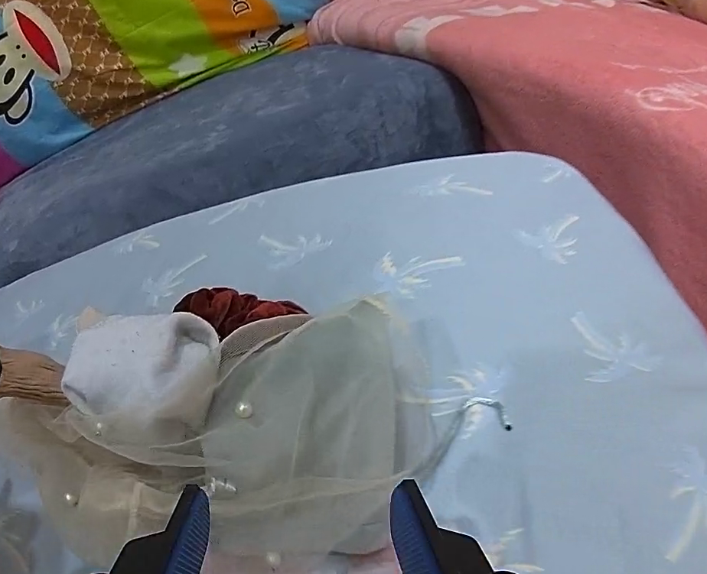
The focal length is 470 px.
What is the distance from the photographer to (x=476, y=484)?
172mm

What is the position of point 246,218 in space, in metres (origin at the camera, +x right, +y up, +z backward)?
(-0.080, 0.054, -0.355)

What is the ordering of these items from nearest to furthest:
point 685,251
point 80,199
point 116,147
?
point 685,251
point 80,199
point 116,147

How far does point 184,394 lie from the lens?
0.473 ft

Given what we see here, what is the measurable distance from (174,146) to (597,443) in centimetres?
58.1

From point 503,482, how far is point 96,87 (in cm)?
85.7

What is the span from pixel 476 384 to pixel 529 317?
0.051m

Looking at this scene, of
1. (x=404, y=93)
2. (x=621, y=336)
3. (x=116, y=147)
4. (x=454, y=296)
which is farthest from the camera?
(x=116, y=147)

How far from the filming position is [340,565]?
0.155 meters

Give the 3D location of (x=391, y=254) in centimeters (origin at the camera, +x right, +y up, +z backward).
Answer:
(2.3, 2.0, -28.8)

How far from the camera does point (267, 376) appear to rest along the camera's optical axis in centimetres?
15.8

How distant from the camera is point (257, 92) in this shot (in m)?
0.684

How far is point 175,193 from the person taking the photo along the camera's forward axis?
0.514 m

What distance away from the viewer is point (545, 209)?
0.300 m

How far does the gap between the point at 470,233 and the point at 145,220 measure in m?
0.370

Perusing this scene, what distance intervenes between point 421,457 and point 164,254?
0.835 feet

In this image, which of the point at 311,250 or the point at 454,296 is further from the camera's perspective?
the point at 311,250

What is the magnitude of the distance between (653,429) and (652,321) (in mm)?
68

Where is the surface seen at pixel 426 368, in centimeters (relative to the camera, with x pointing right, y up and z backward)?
(3.5, -3.7, -22.0)

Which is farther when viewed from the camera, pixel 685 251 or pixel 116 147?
pixel 116 147

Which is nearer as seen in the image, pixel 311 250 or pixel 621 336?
pixel 621 336

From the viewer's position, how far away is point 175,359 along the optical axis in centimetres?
14.9

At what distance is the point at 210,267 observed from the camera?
1.032ft
